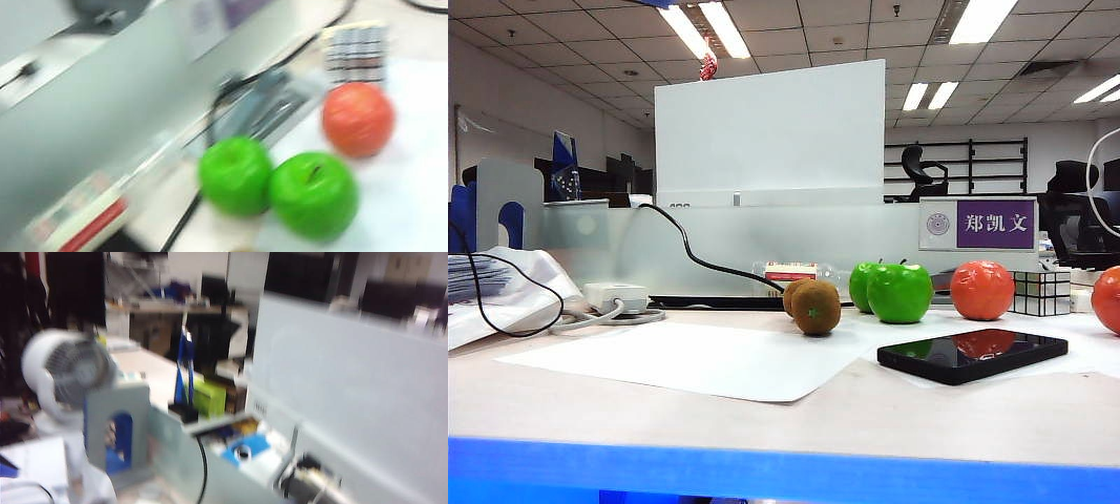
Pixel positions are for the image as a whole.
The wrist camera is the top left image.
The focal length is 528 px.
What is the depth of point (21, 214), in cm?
54.4
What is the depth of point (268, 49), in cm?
70.2
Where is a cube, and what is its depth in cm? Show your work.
Position in the image: (352, 51)
Endpoints: (322, 55), (386, 52)
Apparent size = √((386 - 322)² + (55 - 52)²) = 64 px
Real size ≈ 7.0 cm
Distance from the camera = focal length · real size / apparent size = 528 · 7.0 / 64 = 57.8 cm
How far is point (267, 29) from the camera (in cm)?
68.2
